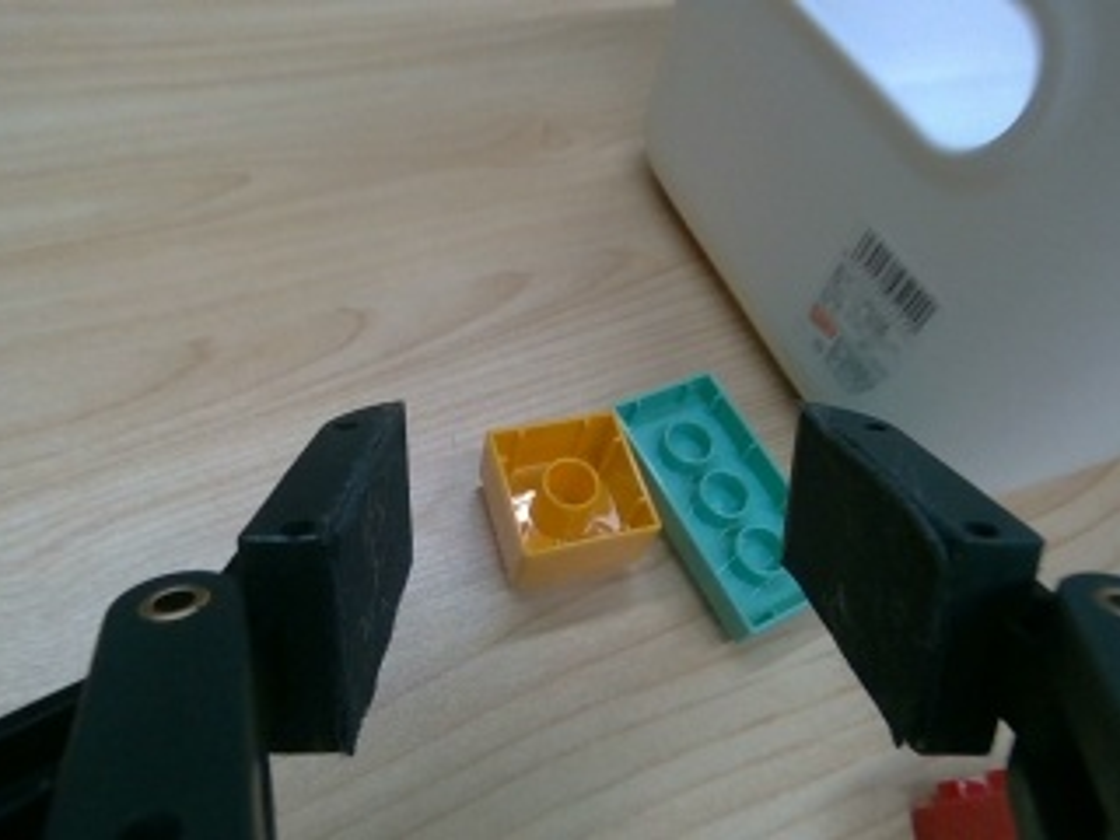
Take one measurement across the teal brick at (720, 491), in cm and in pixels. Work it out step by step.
True size ≈ 6.4 cm
Opposite edges: (677, 387), (775, 624)
Size in the image = √((775 - 677)² + (624 - 387)²) = 256 px
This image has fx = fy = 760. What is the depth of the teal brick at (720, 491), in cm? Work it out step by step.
Distance from the camera = focal length · true size / size in the image = 760 · 6.4 / 256 = 19.0 cm
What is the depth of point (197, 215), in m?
0.223
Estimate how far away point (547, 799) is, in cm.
15.4
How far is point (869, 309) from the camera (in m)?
0.172
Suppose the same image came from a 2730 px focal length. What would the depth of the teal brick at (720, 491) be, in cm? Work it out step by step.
Distance from the camera = focal length · true size / size in the image = 2730 · 6.4 / 256 = 68.2 cm
